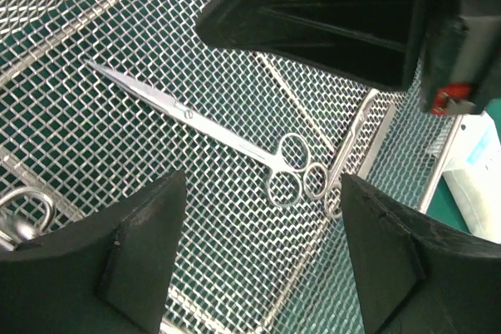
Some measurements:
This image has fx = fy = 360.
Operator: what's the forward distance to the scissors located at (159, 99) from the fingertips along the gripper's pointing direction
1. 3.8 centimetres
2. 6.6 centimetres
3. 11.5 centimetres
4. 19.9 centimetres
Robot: 2. 6.6 centimetres
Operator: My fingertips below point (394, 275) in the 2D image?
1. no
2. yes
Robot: 1. no
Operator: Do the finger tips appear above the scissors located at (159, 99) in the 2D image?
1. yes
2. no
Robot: 2. no
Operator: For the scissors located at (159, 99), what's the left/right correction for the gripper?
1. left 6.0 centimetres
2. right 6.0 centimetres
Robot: 1. left 6.0 centimetres
